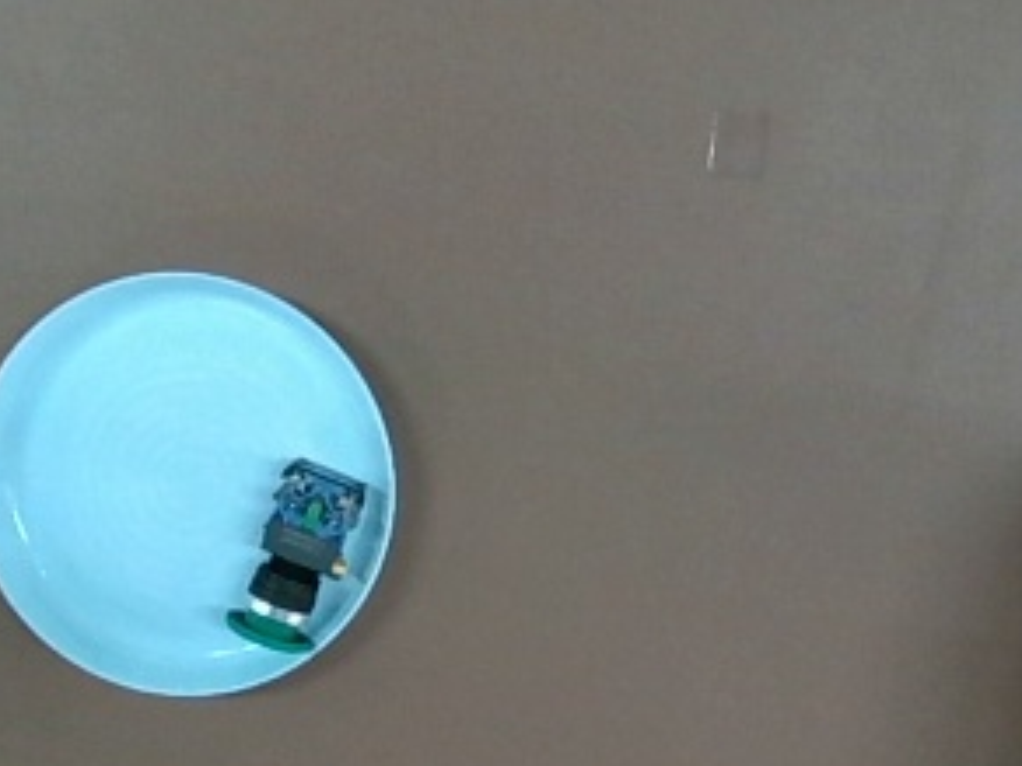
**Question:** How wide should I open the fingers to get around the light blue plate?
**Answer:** 185 millimetres

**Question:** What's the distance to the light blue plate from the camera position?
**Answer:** 595 millimetres

